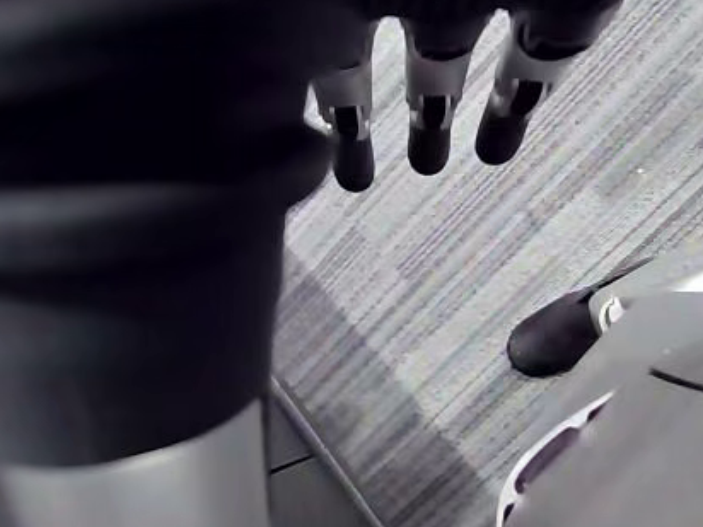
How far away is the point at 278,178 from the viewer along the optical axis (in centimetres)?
6.2

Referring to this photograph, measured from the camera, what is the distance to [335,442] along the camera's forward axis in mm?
649

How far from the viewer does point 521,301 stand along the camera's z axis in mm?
595

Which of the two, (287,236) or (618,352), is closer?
(618,352)

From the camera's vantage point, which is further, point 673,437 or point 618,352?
point 618,352

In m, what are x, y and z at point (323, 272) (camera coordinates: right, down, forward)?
(-0.038, 0.011, 0.701)

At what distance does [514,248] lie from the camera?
606mm

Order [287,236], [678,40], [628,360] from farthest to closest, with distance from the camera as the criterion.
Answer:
[287,236], [678,40], [628,360]

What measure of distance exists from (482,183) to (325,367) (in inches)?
12.06

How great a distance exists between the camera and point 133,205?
5.2 cm

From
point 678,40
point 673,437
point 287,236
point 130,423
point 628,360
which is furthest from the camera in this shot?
point 287,236

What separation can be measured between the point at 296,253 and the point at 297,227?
0.036 m

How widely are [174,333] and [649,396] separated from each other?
0.120 m

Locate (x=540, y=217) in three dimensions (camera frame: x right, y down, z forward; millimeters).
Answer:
(219, -54, 601)

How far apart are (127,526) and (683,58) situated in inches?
26.83

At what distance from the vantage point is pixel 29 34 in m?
0.042

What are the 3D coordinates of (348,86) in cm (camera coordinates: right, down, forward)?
(-0.1, -4.2, 12.3)

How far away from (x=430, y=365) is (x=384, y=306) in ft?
0.311

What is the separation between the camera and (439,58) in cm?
13.5

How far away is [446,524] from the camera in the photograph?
0.576 m

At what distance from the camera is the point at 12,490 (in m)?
0.069
